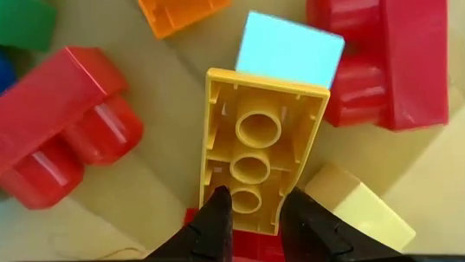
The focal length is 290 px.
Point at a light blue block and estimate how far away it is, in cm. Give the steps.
Pixel: (292, 52)
Edges: (242, 40), (337, 65)
Size in the image = √((337 − 242)² + (65 − 40)²) = 98 px
Actual size ≈ 3.0 cm
Distance = focal length × actual size / size in the image = 290 × 3.0 / 98 = 8.9 cm
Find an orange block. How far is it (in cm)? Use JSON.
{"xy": [171, 14], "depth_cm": 10.3}
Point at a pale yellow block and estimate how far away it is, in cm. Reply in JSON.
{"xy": [334, 187], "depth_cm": 11.3}
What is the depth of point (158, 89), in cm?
12.4
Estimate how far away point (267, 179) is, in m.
0.102
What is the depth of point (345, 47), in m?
0.100
